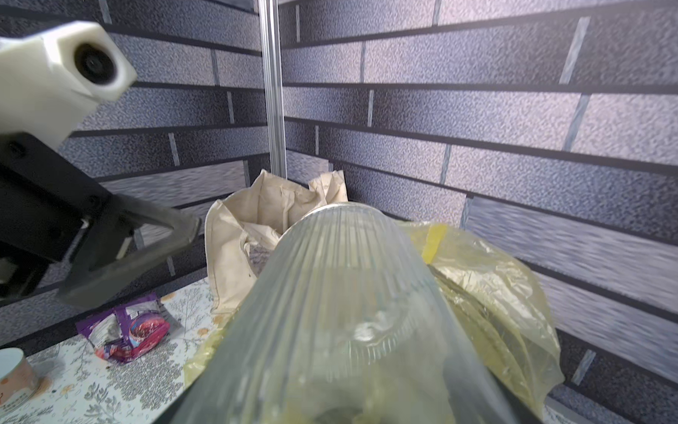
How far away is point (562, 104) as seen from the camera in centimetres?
37.2

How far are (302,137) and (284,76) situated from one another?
16.2 cm

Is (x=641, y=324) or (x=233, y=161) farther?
(x=233, y=161)

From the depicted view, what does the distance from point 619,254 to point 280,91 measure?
0.788 m

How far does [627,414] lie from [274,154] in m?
0.903

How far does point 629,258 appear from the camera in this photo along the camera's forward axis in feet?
1.184

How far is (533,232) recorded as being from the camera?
0.431 metres

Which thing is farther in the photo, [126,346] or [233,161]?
[233,161]

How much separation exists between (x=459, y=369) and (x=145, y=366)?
60.5 centimetres

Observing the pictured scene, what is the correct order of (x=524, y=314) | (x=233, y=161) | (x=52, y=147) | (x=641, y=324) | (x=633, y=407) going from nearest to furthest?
1. (x=52, y=147)
2. (x=524, y=314)
3. (x=641, y=324)
4. (x=633, y=407)
5. (x=233, y=161)

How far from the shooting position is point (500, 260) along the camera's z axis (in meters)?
0.222

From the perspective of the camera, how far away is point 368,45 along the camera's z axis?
54.3 centimetres

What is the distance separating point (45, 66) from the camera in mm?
139

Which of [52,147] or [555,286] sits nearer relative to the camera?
[52,147]

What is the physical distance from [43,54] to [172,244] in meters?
0.112

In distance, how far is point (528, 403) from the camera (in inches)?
6.61

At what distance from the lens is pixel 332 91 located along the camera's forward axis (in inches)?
24.82

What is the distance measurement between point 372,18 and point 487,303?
1.754 feet

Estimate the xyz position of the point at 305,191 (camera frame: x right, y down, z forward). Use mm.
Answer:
(-87, -50, 666)

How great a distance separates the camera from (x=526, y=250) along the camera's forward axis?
0.444 meters

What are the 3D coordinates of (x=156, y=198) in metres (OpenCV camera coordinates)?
(-0.425, -0.028, 0.595)

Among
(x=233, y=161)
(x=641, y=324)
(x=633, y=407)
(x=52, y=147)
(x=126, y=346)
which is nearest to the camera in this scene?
(x=52, y=147)

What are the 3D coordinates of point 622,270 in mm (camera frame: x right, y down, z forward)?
(418, 81, 368)
